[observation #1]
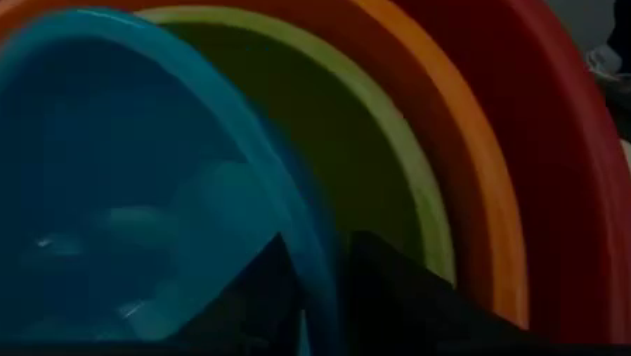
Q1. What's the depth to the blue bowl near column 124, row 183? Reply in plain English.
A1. The picture puts the blue bowl near column 124, row 183 at a depth of 13.7 centimetres.

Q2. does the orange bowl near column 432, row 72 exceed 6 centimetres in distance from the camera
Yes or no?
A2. yes

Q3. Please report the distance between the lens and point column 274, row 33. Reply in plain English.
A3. In camera coordinates, point column 274, row 33 has a depth of 13.1 centimetres.

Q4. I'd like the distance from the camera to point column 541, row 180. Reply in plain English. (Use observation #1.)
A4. Point column 541, row 180 appears at a camera distance of 11.4 centimetres.

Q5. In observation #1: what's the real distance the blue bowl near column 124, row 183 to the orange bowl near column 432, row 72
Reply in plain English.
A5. The orange bowl near column 432, row 72 lies at a distance from the blue bowl near column 124, row 183 of about 9.6 centimetres.

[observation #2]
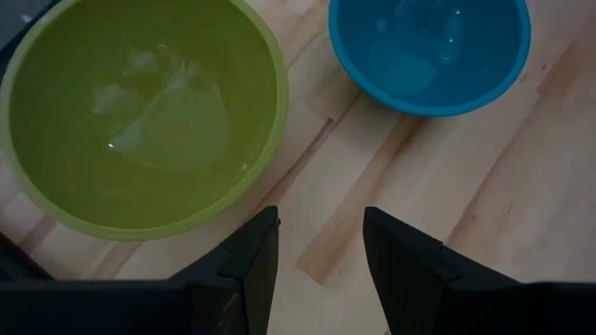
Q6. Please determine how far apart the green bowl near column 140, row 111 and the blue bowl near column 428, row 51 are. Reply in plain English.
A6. The straight-line distance between the green bowl near column 140, row 111 and the blue bowl near column 428, row 51 is 27.4 centimetres.

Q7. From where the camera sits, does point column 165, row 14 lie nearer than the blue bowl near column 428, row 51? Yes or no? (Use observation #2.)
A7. yes

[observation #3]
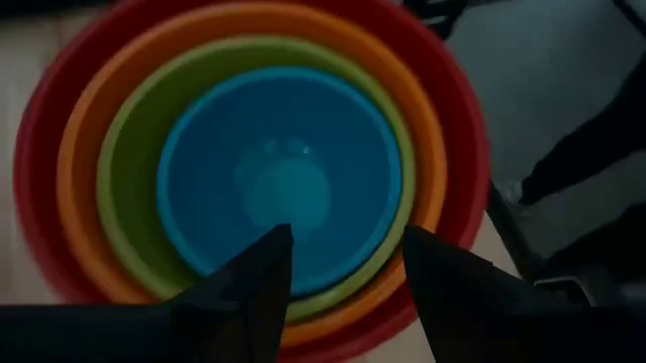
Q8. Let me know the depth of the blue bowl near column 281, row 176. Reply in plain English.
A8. Along the camera's viewing axis, the blue bowl near column 281, row 176 is 25.0 centimetres out.

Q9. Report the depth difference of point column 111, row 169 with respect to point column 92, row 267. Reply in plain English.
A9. Along the depth axis, point column 111, row 169 lies beyond point column 92, row 267 by 3.1 centimetres.

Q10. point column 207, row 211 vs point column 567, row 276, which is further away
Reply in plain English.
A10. Between point column 207, row 211 and point column 567, row 276, the more distant from the lens is point column 567, row 276.

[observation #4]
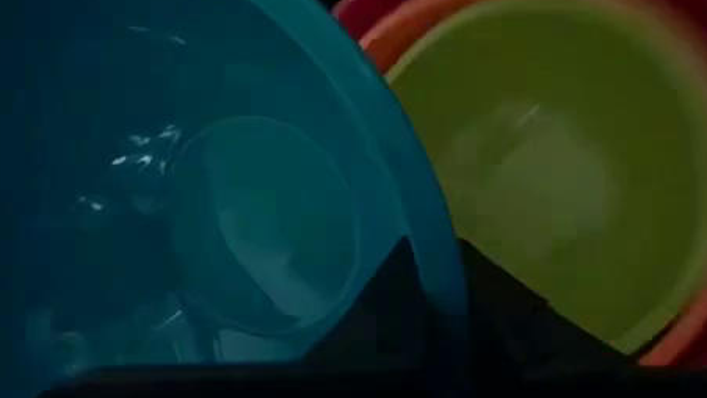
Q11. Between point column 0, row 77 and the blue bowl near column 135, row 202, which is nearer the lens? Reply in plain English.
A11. Of point column 0, row 77 and the blue bowl near column 135, row 202, the one nearer the lens is point column 0, row 77.

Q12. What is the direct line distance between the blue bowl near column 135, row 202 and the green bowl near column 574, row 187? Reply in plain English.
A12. Measured point to point, the blue bowl near column 135, row 202 and the green bowl near column 574, row 187 are 21.2 centimetres apart.

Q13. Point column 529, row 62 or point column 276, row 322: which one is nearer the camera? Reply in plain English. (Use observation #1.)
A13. Comparing point column 529, row 62 with point column 276, row 322, the nearer to the camera is point column 276, row 322.

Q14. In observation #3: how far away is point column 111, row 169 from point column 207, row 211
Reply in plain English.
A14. Taking depth into account, point column 207, row 211 and point column 111, row 169 are 6.1 centimetres apart.

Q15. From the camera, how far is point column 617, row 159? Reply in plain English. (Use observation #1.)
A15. The depth of point column 617, row 159 is 10.2 centimetres.

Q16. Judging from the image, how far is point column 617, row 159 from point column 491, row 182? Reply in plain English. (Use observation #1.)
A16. Straight-line distance, point column 617, row 159 to point column 491, row 182: 2.6 centimetres.

